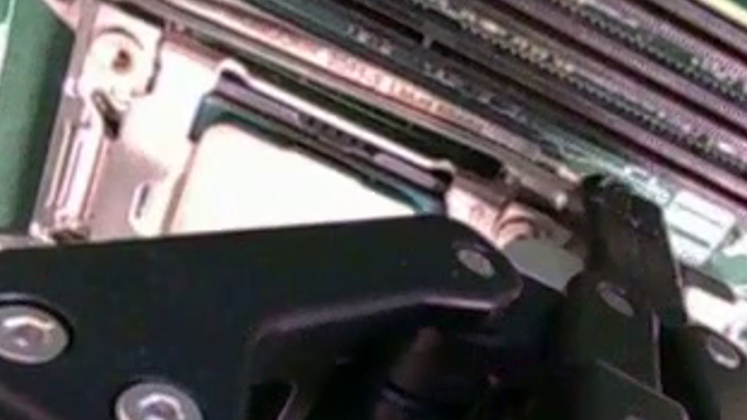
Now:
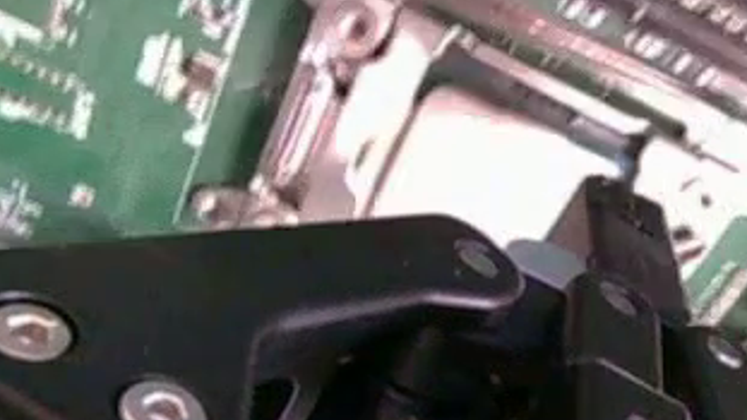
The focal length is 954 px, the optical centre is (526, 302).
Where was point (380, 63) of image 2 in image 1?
[151, 97]
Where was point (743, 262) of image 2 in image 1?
hidden
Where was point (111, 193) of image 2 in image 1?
out of view
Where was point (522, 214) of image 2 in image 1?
hidden
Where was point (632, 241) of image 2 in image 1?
on the gripper
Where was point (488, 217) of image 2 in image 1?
hidden
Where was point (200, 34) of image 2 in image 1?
out of view
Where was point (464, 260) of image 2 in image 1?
on the gripper
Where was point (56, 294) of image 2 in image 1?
on the gripper
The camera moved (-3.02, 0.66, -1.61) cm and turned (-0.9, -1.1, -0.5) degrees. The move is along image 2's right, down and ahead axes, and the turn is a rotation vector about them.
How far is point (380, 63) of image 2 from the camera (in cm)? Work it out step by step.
In image 1: (151, 97)
Lens distortion: small
Corrected for the turn = (151, 97) rotated by (0.9, 1.1, 0.5) degrees = (173, 80)
Parallax in x = 173 − 380 = -207 px
Pixels from centre = 173 − 526 = -353 px
Depth = (focal length × move right − pixels from centre × move ahead) / parallax = (954 × (-3.02) − (-353) × (-1.61)) / (-207) = (-2881.08 − 568.33) / (-207) = -3449.41 / (-207) = 16.7 cm
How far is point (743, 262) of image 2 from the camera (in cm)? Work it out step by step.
In image 1: hidden, so can't triangulate
Depth ≈ 19.1 cm
